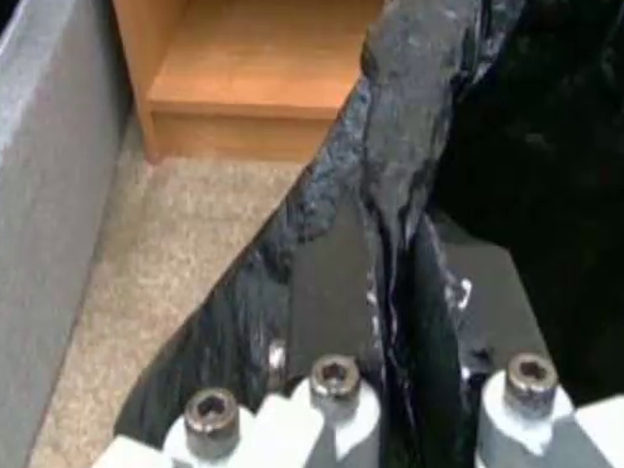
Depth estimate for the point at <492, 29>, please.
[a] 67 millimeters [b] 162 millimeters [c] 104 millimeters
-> [b] 162 millimeters
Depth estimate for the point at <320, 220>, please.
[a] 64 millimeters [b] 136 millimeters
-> [b] 136 millimeters
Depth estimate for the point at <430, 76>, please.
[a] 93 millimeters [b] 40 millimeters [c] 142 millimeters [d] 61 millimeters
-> [c] 142 millimeters
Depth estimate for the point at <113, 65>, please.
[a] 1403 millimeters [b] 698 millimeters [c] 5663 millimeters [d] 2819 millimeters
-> [b] 698 millimeters
